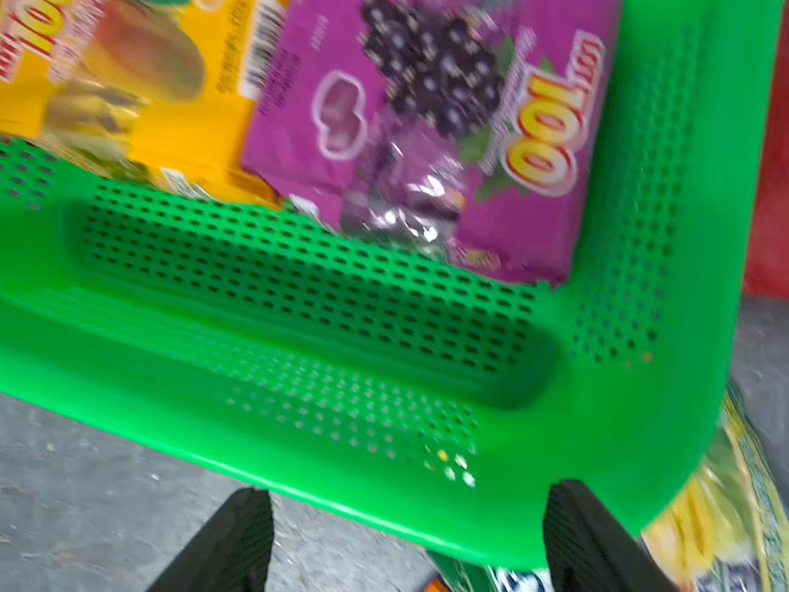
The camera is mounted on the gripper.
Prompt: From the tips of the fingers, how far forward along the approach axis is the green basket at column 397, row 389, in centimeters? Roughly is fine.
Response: 12 cm or so.

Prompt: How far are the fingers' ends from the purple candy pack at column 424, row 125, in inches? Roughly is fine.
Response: I'd put it at 6 in.

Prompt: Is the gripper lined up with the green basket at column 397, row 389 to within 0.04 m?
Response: No.

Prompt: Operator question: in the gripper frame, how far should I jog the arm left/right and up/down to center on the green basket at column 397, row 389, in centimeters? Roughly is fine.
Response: Shift 1 cm to the left and 7 cm down.

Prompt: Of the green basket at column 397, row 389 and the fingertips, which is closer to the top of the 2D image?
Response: The green basket at column 397, row 389 is closer to the top edge than the fingertips.

